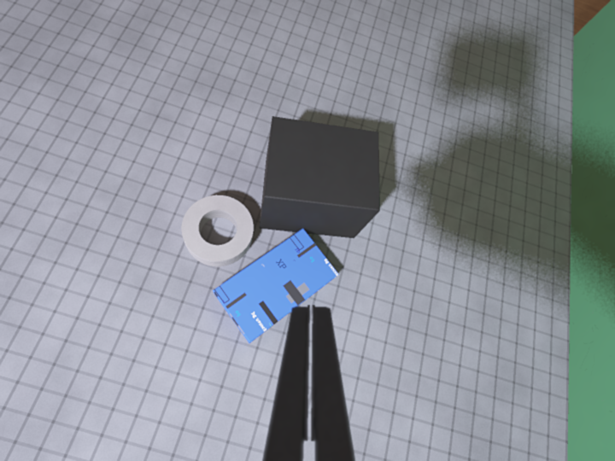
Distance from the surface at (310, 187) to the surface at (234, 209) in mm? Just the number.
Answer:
78
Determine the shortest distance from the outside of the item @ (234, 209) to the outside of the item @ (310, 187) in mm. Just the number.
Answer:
7
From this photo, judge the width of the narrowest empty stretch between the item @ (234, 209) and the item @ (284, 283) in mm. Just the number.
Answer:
12
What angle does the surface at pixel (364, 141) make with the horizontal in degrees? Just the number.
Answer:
0
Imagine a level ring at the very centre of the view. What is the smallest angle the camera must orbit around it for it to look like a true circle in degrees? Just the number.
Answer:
22
